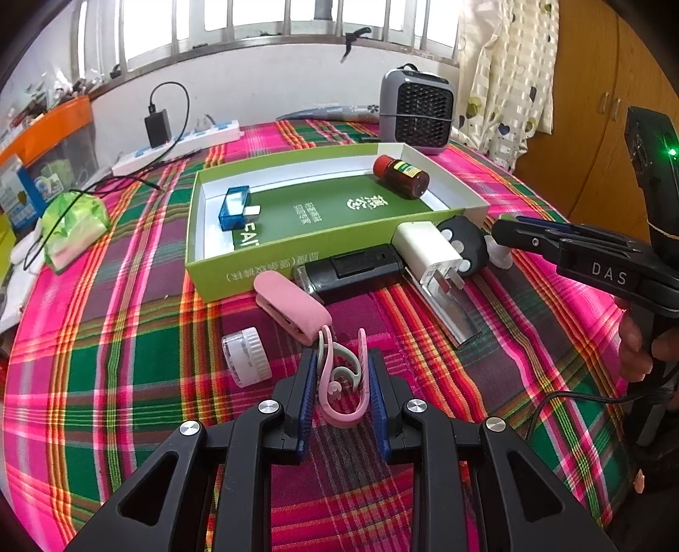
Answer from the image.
Depth estimate for the point at <294, 391>, please. -> About 8.4 cm from the camera.
Estimate depth: the point at <366, 314>. -> I'd say 15.9 cm.
Order the point at <274, 376> and the point at <429, 416> by distance to the camera: which is closest? -> I'd say the point at <429, 416>.
Could you estimate how far the point at <262, 474> is from the camera? -> The depth is 5.0 cm.
Looking at this photo, what's the depth of the point at <495, 311>? -> Looks like 16.5 cm.
